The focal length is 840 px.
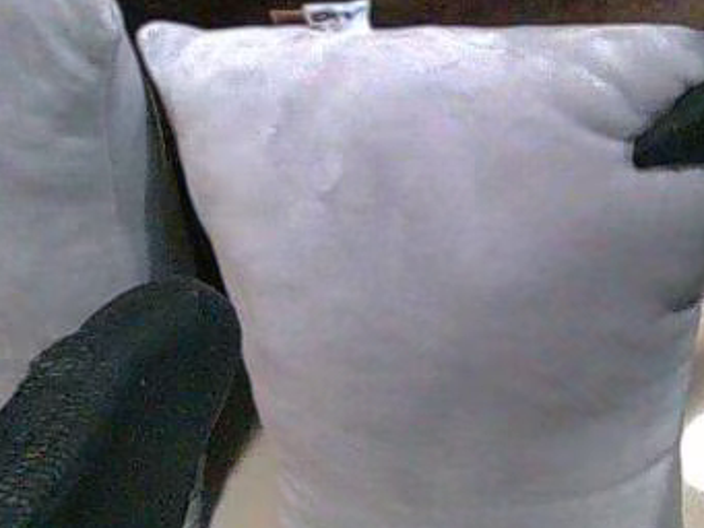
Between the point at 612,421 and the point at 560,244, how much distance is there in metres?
0.111

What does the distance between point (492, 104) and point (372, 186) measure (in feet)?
0.198

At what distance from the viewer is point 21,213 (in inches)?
15.33

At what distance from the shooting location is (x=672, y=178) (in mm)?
332

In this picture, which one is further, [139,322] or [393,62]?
[393,62]

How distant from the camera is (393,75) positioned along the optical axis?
1.123 feet

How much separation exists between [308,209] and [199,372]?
10.80 inches

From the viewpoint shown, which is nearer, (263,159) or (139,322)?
(139,322)

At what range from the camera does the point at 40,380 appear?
2.98 inches

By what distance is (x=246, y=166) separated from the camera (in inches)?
14.77

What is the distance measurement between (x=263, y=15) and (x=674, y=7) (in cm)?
20.4

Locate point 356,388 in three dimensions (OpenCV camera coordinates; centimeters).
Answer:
(0.3, 6.0, 40.5)

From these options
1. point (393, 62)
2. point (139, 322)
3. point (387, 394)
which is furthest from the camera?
point (387, 394)

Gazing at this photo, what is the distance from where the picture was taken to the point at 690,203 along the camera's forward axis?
1.101ft

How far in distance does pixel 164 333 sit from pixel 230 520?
58.1 centimetres

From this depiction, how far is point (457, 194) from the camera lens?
1.130 ft

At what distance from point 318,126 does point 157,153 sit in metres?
0.090

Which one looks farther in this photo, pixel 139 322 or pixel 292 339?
pixel 292 339

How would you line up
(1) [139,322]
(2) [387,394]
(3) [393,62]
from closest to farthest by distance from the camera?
(1) [139,322], (3) [393,62], (2) [387,394]

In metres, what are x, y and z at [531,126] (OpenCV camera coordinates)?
(0.073, -0.055, 0.331)

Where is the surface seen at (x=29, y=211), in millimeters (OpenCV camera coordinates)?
(-143, -24, 389)

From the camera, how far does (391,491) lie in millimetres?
442

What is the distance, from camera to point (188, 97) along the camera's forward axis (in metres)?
0.385
